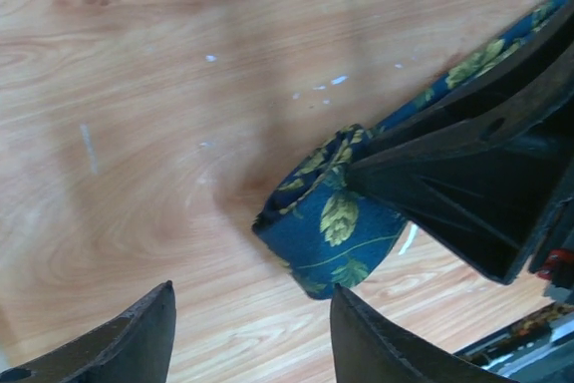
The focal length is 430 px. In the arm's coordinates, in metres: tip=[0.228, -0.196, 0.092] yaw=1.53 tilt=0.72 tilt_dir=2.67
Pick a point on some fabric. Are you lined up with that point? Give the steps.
Fabric: pixel (329, 231)
Spot straight below the gripper: (197, 237)
Offset right in the picture ≈ 0.050 m
Offset up in the picture ≈ 0.011 m
Picture right, in the arm's axes = (cos(yaw), sin(yaw)) = (cos(1.53), sin(1.53)) = (0.041, 0.999)
Picture up, in the arm's axes = (-sin(yaw), cos(yaw)) = (-0.999, 0.041)
Move = offset right × picture right + offset up × picture up = 0.050 × (0.041, 0.999) + 0.011 × (-0.999, 0.041) = (-0.009, 0.050) m
Goal = tip + move = (0.228, -0.196) + (-0.009, 0.050) = (0.219, -0.146) m
Length of the move = √((-0.009)² + 0.050²) = 0.051 m
Lined up (within 0.02 m)? 0.051 ≥ 0.02, so no
